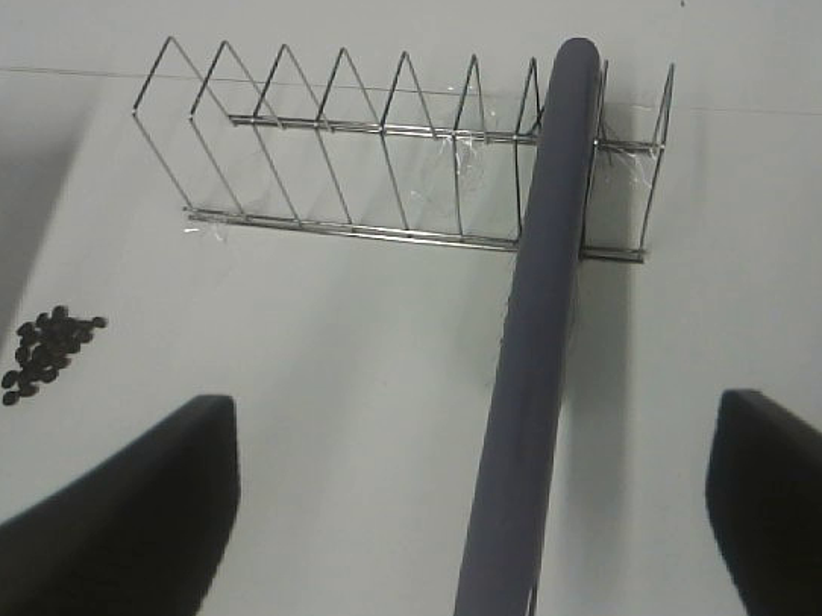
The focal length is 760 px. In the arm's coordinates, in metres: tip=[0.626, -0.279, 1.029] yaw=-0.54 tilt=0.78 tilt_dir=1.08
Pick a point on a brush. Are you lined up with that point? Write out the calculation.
Brush: pixel (548, 246)
Going straight down, the gripper lands at: (480, 529)
Gap right in the image ≈ 0.033 m
Gap up in the image ≈ 0.128 m
Image right, in the arm's axes = (cos(yaw), sin(yaw)) = (cos(-0.54), sin(-0.54)) = (0.858, -0.514)
Image up, in the arm's axes = (-sin(yaw), cos(yaw)) = (0.514, 0.858)
Move = gap right · image right + gap up · image up = 0.033 · (0.858, -0.514) + 0.128 · (0.514, 0.858) = (0.094, 0.093) m
New position = tip + move = (0.626, -0.279) + (0.094, 0.093) = (0.720, -0.186) m
Length of the move = √(0.094² + 0.093²) = 0.132 m
Lined up (within 0.02 m)? 0.132 ≥ 0.02, so no
